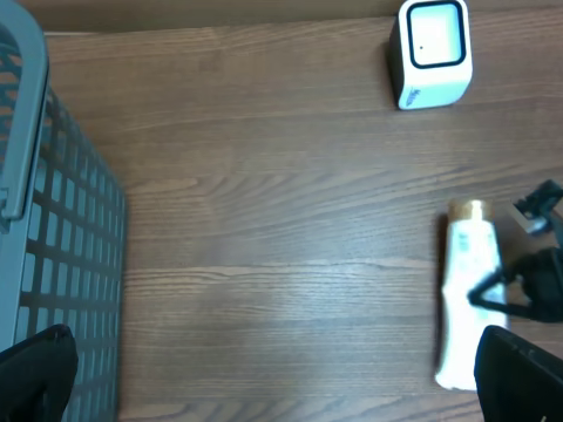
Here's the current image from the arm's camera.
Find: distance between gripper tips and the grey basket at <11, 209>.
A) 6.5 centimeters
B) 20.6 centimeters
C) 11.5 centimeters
B)
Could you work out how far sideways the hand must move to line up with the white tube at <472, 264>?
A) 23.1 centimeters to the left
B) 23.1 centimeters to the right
B)
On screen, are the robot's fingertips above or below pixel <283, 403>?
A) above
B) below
A)
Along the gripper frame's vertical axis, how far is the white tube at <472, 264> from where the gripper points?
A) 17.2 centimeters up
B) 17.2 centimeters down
B)
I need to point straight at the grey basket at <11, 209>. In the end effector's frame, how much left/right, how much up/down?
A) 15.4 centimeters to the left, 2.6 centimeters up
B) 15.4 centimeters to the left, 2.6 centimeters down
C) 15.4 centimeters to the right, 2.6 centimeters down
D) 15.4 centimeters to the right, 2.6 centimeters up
B)
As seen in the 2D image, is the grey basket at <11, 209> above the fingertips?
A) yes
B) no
A)
